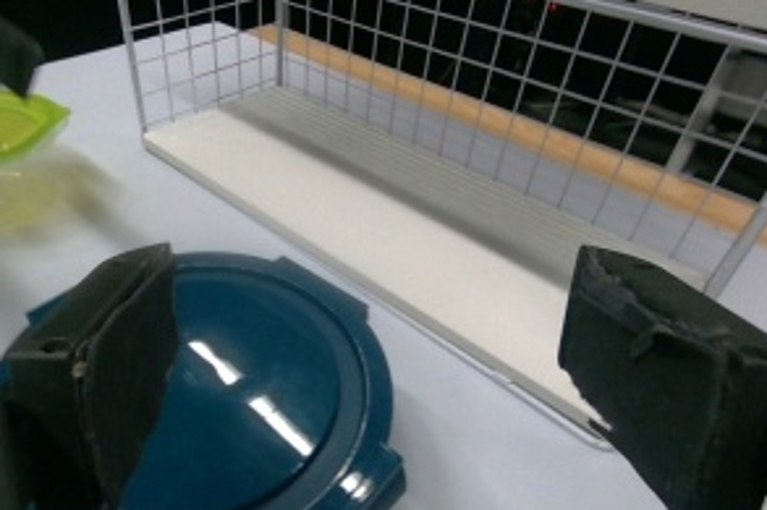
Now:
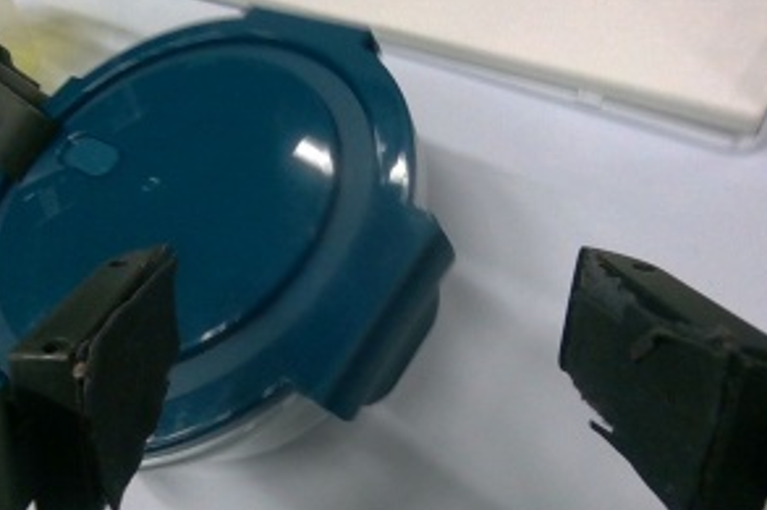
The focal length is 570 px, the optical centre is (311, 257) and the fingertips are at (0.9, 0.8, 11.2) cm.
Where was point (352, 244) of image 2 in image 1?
[338, 475]
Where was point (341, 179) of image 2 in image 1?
[333, 415]
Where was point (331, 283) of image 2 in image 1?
[317, 503]
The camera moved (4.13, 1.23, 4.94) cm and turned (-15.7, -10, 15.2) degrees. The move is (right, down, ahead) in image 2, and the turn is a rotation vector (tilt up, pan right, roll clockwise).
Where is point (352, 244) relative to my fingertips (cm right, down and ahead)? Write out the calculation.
Match in image 1: (338, 475)
Lens distortion: small
Corrected for the turn = (338, 475) rotated by (15.7, 10, -15.2) degrees = (469, 287)
Disparity in x = 469 - 352 = 117 px
Pixels from centre = 469 - 311 = 158 px
Depth = (focal length * move right - pixels from centre * move ahead) / disparity = (570 * 4.13 - 158 * 4.94) / 117 = (2354.1 - 780.52) / 117 = 1573.58 / 117 = 13.4 cm
Right of the camera = (x - centre x) * depth / focal length = (352 - 311) * 13.4 / 570 = 1.0 cm
Down from the camera = (y - centre y) * depth / focal length = (244 - 257) * 13.4 / 570 = -0.3 cm
Offset = (right, down, depth) - fingertips = (1.0, -0.3, 13.4) - (0.9, 0.8, 11.2) = (0.1, -1.1, 2.2) cm
Would the fingertips close on that exact spot? no
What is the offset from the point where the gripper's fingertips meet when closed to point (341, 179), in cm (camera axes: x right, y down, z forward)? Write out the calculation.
Match in image 1: (333, 415)
Lens distortion: small
Corrected for the turn = (333, 415) rotated by (15.7, 10, -15.2) degrees = (451, 234)
Disparity in x = 451 - 341 = 110 px
Pixels from centre = 451 - 311 = 140 px
Depth = (focal length * move right - pixels from centre * move ahead) / disparity = (570 * 4.13 - 140 * 4.94) / 110 = (2354.1 - 691.6) / 110 = 1662.5 / 110 = 15.1 cm
Right of the camera = (x - centre x) * depth / focal length = (341 - 311) * 15.1 / 570 = 0.8 cm
Down from the camera = (y - centre y) * depth / focal length = (179 - 257) * 15.1 / 570 = -2.1 cm
Offset = (right, down, depth) - fingertips = (0.8, -2.1, 15.1) - (0.9, 0.8, 11.2) = (-0.1, -2.9, 3.9) cm
Would the fingertips close on that exact spot? no
